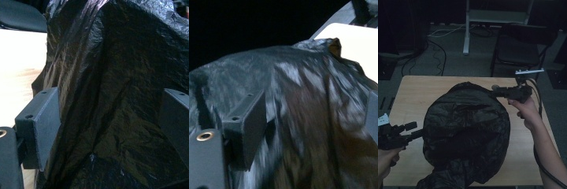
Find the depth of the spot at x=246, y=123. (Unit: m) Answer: About 0.076 m
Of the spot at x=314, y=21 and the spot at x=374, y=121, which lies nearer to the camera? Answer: The spot at x=374, y=121
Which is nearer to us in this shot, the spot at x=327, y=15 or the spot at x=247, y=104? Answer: The spot at x=247, y=104
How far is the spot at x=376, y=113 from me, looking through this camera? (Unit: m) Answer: About 0.090 m
